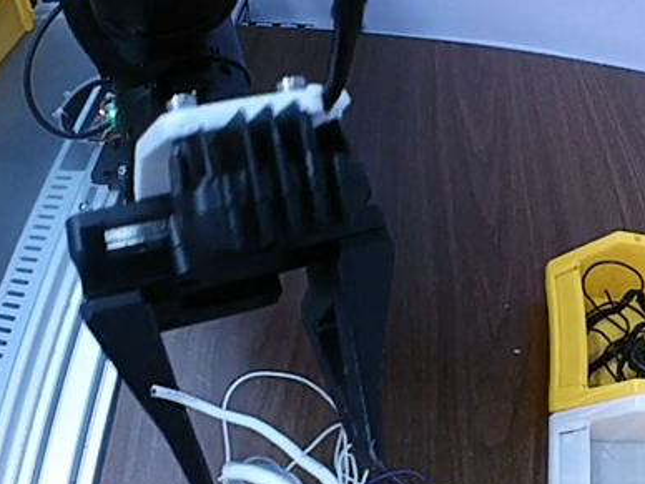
Q: More than 8 cm between the camera and the spot at (x=235, y=276)?
A) Yes
B) No
A: A) Yes
Q: Seen from the camera, which is farther off, the spot at (x=451, y=471) or the spot at (x=537, y=325)?
A) the spot at (x=451, y=471)
B) the spot at (x=537, y=325)
A: B) the spot at (x=537, y=325)
Q: What's the depth to the spot at (x=576, y=414)?
A) 16.1 cm
B) 32.9 cm
C) 67.5 cm
D) 7.8 cm
A: B) 32.9 cm
Q: Quick check: how far is the spot at (x=537, y=325) from the spot at (x=235, y=276)?
A) 17.9 cm
B) 97.9 cm
C) 31.5 cm
D) 55.6 cm
A: C) 31.5 cm
